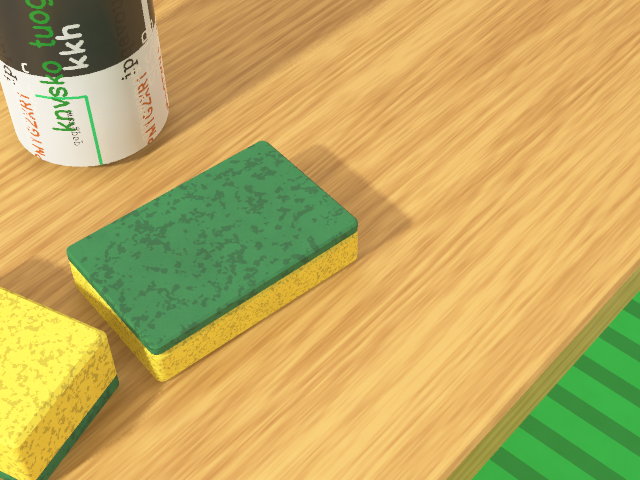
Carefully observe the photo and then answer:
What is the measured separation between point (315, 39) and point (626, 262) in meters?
0.205

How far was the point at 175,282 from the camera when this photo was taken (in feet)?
1.398

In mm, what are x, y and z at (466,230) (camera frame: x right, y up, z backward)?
(64, 4, -476)

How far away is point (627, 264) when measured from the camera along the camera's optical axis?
461 millimetres

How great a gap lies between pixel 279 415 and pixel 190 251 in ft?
0.250

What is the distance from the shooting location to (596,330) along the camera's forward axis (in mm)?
462

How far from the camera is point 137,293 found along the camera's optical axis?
0.423 m

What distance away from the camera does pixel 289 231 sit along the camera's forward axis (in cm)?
44.3

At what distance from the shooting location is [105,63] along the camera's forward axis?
18.09 inches

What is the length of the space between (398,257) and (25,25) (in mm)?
182

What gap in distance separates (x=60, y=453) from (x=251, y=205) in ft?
0.418

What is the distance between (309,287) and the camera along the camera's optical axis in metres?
0.451

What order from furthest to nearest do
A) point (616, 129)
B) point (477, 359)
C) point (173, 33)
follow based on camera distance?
1. point (173, 33)
2. point (616, 129)
3. point (477, 359)

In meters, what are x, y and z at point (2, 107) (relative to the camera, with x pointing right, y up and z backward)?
(-0.157, 0.065, -0.534)

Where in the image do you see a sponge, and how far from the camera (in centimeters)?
(212, 257), 43.5 centimeters

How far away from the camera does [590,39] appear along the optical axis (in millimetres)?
564

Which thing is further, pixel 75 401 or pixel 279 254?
pixel 279 254
